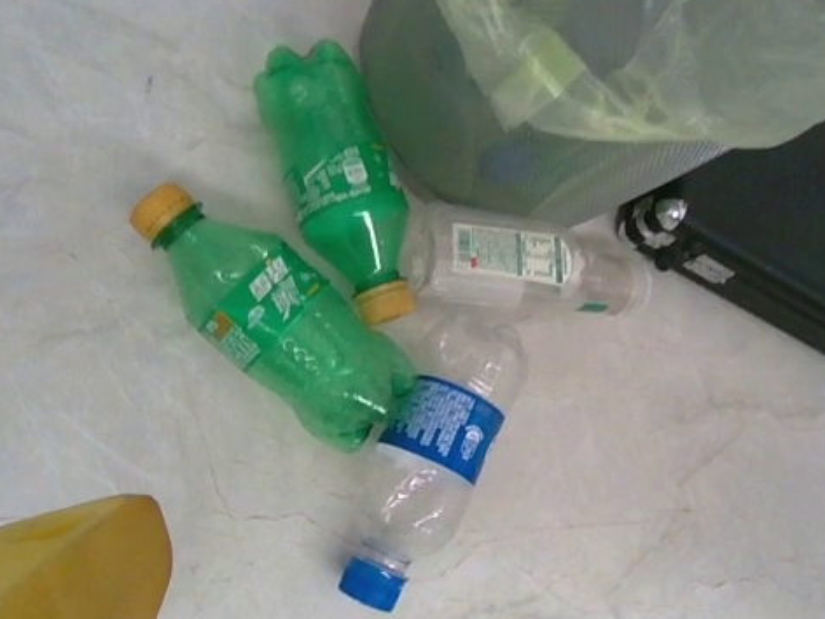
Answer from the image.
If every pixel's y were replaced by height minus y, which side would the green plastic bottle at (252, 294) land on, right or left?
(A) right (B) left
(B)
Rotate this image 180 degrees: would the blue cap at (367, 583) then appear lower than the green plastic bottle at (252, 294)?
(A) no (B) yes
(A)
